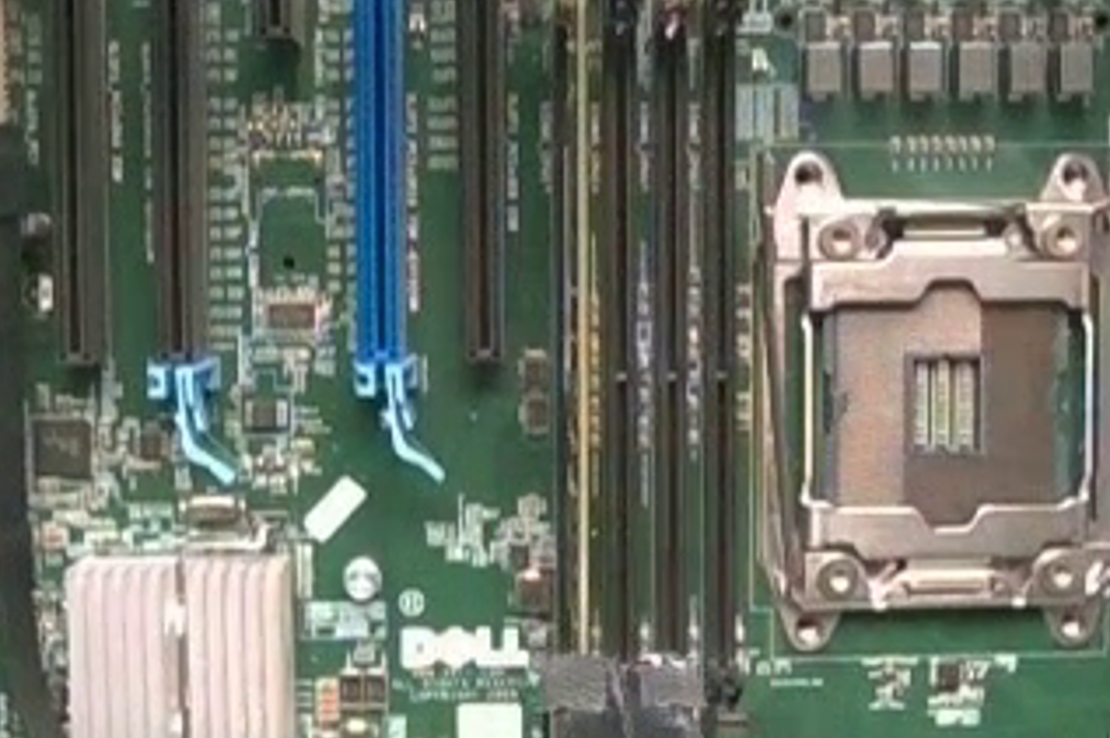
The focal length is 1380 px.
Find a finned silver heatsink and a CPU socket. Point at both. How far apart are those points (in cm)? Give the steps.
Finned silver heatsink: at (176, 641), depth ≈ 27.5 cm
CPU socket: at (947, 365), depth ≈ 28.5 cm
Difference in the image plane ≈ 16.6 cm
Depth difference = 28.5 − 27.5 = 1.0 cm
Total distance = √(difference in the image plane² + depth difference²) = √(16.6² + 1.0²) = 16.6 cm
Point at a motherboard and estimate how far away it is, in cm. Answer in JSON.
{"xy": [597, 134], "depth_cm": 28.2}
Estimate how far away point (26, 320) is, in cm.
28.2
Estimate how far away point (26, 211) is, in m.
0.267
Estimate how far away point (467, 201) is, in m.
0.281
